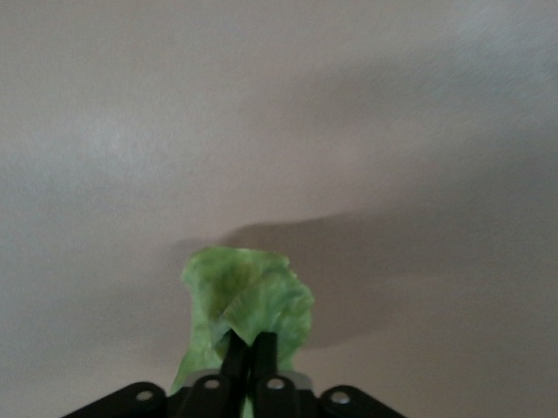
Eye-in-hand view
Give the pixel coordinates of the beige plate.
This image doesn't seem to have a beige plate in it.

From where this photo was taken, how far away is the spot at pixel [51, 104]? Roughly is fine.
approx. 218 mm

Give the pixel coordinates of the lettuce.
[246, 299]

